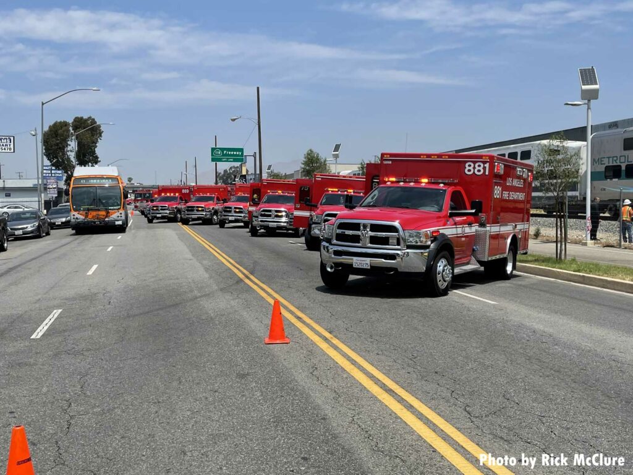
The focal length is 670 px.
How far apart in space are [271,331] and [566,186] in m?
18.5

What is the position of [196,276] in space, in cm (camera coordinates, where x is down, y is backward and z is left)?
(88, -1505, 270)

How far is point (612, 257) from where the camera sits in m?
20.4

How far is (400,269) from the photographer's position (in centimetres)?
1160

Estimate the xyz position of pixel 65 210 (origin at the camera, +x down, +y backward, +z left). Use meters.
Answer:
(-1.77, -43.97, 16.54)

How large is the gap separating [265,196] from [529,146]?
16.6 metres

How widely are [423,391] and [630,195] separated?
30816mm

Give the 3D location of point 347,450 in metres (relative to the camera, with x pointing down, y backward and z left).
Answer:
(1.50, -4.69, -0.21)

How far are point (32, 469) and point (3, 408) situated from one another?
2291 mm

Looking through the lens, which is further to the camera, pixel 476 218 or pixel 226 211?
pixel 226 211

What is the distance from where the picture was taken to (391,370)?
6.86 metres

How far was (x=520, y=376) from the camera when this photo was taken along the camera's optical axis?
6.75 metres

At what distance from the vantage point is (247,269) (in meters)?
16.6

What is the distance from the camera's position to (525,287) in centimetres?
1426

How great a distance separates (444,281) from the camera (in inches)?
480

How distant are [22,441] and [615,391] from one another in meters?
5.15

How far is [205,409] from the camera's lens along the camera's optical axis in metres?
5.61

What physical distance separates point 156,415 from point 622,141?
31988 millimetres

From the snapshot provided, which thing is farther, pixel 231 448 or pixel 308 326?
pixel 308 326

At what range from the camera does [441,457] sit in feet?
15.1

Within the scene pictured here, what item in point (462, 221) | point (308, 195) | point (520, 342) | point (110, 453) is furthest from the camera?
point (308, 195)

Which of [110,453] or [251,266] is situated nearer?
[110,453]

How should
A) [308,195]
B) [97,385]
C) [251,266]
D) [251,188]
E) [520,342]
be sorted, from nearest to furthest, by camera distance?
[97,385]
[520,342]
[251,266]
[308,195]
[251,188]
